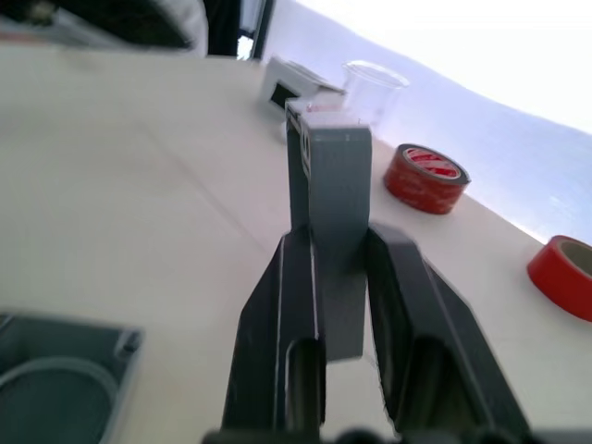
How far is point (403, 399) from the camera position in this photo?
0.07 metres

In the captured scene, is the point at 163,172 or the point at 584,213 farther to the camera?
the point at 584,213

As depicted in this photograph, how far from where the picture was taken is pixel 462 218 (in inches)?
20.07

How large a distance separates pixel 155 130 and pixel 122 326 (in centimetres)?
27.2

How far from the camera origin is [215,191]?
0.37 metres

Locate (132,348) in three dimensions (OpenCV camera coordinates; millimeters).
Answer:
(-89, 71, 197)

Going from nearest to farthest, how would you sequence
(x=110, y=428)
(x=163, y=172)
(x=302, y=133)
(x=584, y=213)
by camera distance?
(x=302, y=133)
(x=110, y=428)
(x=163, y=172)
(x=584, y=213)

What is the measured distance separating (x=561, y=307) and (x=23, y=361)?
1.581 ft

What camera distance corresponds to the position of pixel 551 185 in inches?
21.66

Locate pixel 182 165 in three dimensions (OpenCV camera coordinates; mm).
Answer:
(-120, -57, 385)

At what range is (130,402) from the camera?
0.18 metres

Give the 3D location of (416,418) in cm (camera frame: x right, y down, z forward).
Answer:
(2.3, 3.7, 6.7)

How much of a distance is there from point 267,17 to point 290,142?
0.87m

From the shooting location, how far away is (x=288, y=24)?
2.737ft

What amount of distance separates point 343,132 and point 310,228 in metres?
0.03

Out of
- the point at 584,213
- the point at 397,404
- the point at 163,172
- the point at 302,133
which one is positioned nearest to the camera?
the point at 397,404

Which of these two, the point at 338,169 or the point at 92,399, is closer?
the point at 338,169

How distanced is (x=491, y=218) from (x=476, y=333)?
554mm

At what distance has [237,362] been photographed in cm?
6.1

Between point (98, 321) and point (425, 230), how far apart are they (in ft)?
1.18

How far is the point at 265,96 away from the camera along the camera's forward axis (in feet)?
1.84

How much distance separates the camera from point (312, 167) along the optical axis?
0.09 m

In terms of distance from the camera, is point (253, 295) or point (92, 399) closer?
point (253, 295)
